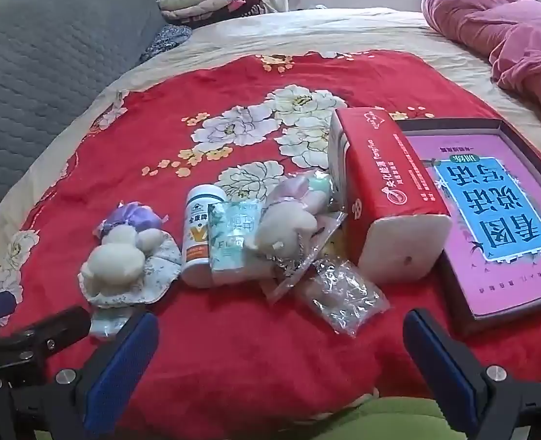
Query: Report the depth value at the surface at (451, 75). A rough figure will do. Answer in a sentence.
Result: Along the camera's viewing axis, the surface at (451, 75) is 23 inches out.
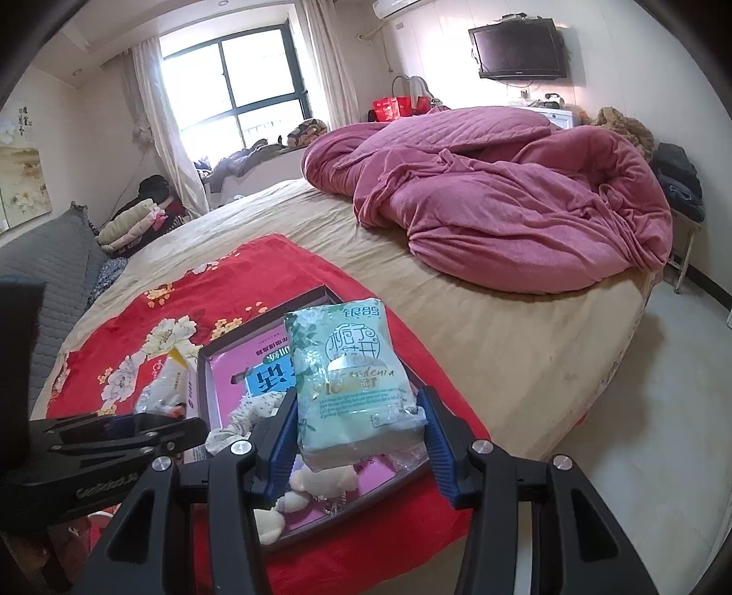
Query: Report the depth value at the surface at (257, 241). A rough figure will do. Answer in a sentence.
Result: Along the camera's viewing axis, the surface at (257, 241) is 29 inches out.
